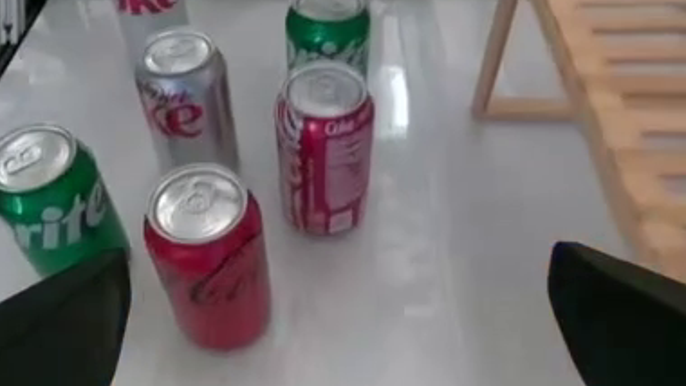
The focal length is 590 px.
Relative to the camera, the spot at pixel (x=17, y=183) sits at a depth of 31 centimeters.
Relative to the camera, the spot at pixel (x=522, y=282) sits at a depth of 43 centimeters.
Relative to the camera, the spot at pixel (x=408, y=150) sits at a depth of 51 centimeters.
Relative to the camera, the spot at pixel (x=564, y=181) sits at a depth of 49 centimeters.
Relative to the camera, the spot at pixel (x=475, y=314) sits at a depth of 41 centimeters.
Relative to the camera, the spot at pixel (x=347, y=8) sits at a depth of 43 centimeters.
